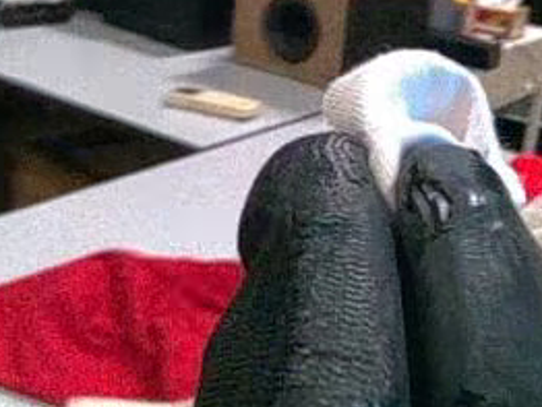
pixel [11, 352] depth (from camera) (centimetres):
58.6
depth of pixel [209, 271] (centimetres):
65.5
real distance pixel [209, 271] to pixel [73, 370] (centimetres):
12.9
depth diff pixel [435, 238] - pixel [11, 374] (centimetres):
-49.3
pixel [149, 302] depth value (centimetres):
61.7
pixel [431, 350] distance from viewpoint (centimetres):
6.5
